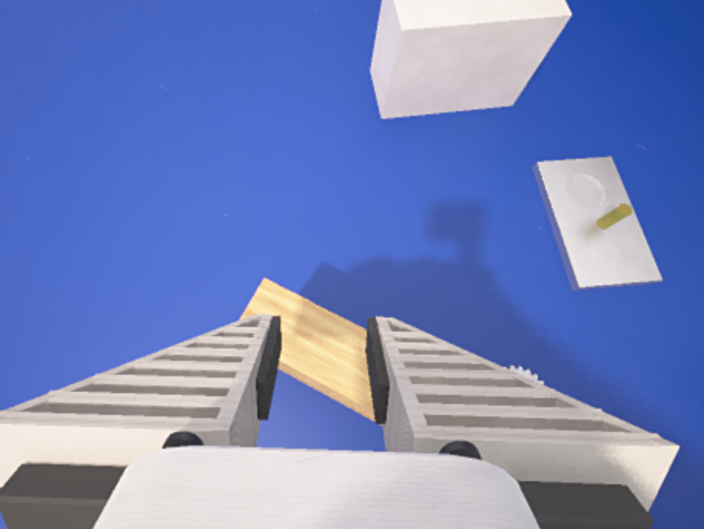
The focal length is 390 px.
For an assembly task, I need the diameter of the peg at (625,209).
0.4 inches
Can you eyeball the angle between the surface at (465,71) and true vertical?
0 degrees
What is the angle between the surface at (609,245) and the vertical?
90 degrees
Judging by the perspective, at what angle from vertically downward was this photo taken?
20 degrees
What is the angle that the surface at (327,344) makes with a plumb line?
90 degrees
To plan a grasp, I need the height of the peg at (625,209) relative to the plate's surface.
0.9 inches
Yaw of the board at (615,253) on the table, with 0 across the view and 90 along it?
83 degrees
